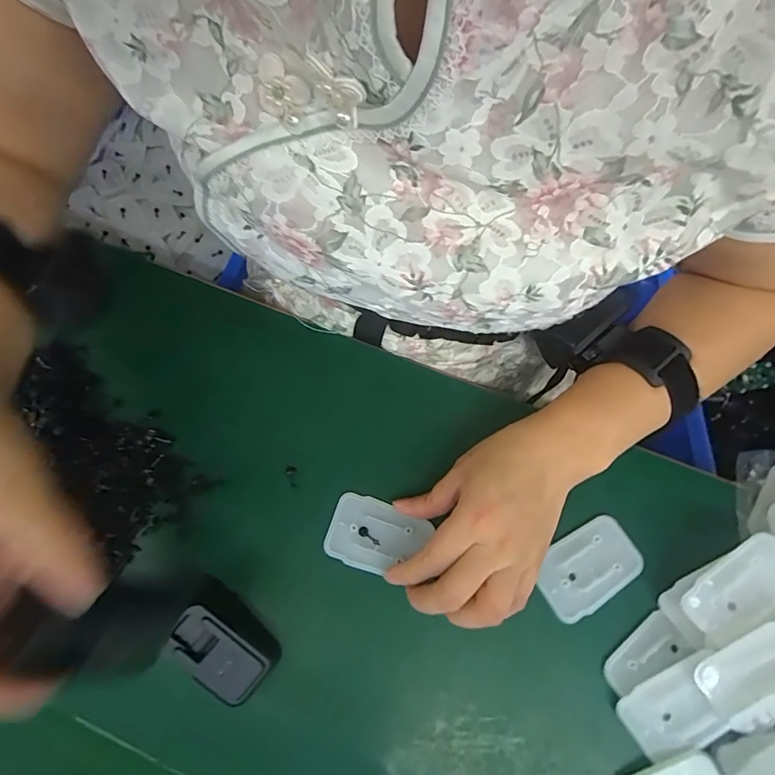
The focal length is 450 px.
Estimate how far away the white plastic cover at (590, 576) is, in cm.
30.1
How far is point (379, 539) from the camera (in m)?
0.306
